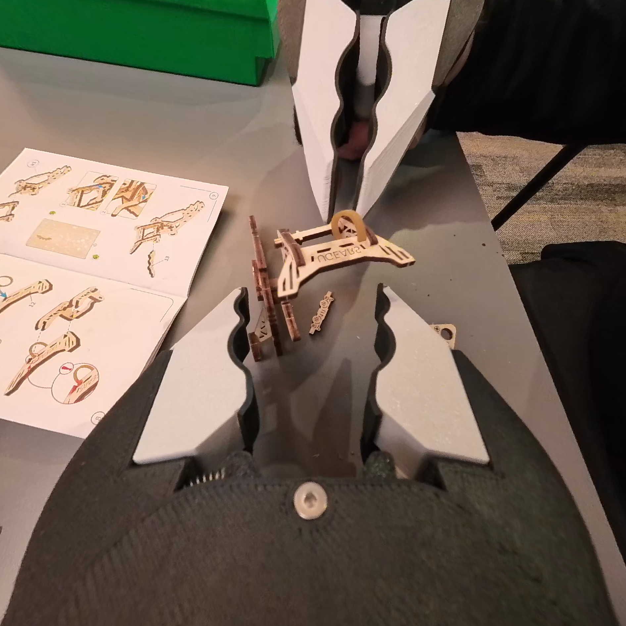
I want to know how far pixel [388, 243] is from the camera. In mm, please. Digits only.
116
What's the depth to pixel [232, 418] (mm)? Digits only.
68
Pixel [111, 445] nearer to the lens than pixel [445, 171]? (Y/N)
Y
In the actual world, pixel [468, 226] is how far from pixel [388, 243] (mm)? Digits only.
143
